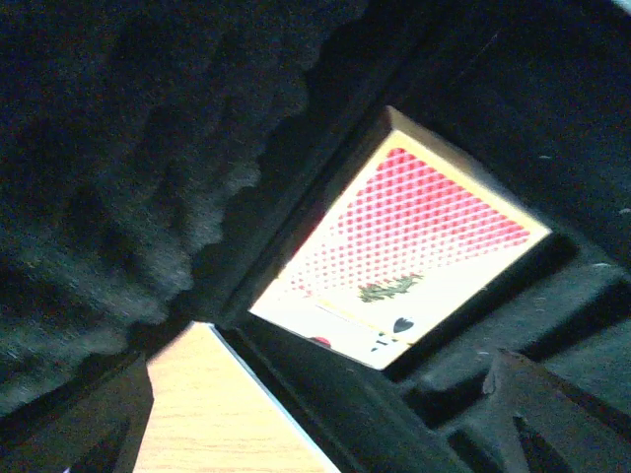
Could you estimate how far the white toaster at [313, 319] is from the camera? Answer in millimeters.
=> Not in the image.
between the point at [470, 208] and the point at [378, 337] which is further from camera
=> The point at [378, 337].
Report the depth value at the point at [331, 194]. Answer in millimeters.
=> 133 millimeters.
